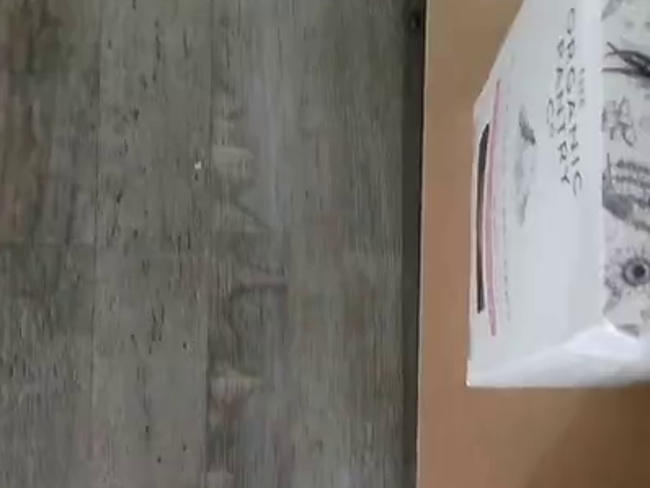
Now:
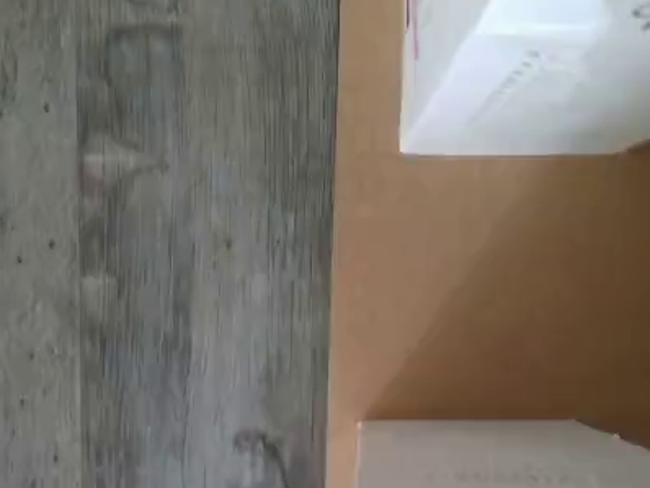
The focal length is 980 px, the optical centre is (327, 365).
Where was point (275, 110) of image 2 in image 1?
[356, 345]
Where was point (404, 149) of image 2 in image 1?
[470, 382]
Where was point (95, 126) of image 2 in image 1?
[220, 358]
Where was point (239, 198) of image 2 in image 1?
[329, 411]
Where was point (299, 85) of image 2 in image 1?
[375, 327]
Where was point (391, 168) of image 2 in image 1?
[459, 397]
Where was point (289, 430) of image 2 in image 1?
out of view
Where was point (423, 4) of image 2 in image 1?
[502, 306]
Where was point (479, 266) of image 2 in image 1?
[526, 468]
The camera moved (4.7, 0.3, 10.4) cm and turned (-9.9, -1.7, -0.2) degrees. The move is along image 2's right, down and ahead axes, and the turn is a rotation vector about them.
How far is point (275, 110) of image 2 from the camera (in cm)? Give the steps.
In image 1: (356, 345)
Lens distortion: small
With the camera's turn undone = (356, 345) rotated by (9.9, 1.7, 0.2) degrees = (386, 173)
Shift in x = 386 - 275 = 111 px
Pixels from centre = 386 - 327 = 59 px
Depth = (focal length * move right - pixels from centre * move ahead) / shift = (980 * 4.7 - 59 * 10.4) / 111 = (4606 - 613.6) / 111 = 3992.4 / 111 = 36.0 cm
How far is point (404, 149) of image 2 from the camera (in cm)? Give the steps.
In image 1: (470, 382)
Lens distortion: small
With the camera's turn undone = (470, 382) rotated by (9.9, 1.7, 0.2) degrees = (502, 212)
Shift in x = 502 - 404 = 98 px
Pixels from centre = 502 - 327 = 175 px
Depth = (focal length * move right - pixels from centre * move ahead) / shift = (980 * 4.7 - 175 * 10.4) / 98 = (4606 - 1820) / 98 = 2786 / 98 = 28.4 cm
